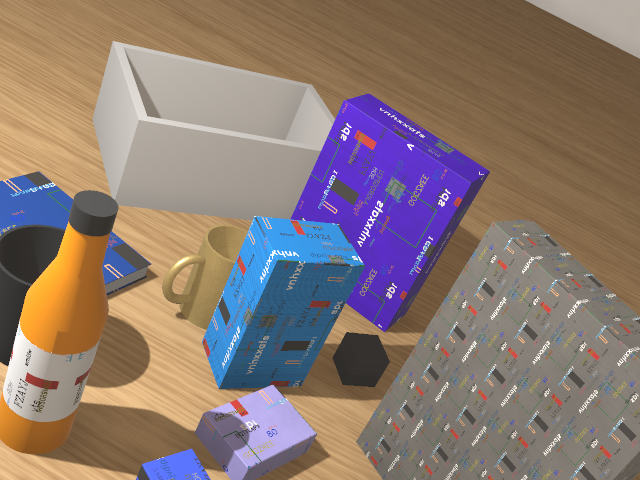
How far do you reckon the bottle at (59, 333) is from the cube at (360, 359)?
Best guess: 0.353 m.
How much distance separates the camera from the bottle at (59, 333)?
Depth: 0.548 m.
I need to know which of the point at (88, 92) and the box at (389, 201) is farther from the camera.
It would be the point at (88, 92).
What's the camera depth reading for the cube at (360, 359)?
0.812 m, roughly.
What is the direct line distance between the box at (389, 201) and the point at (256, 78)?
Approximately 0.339 m.
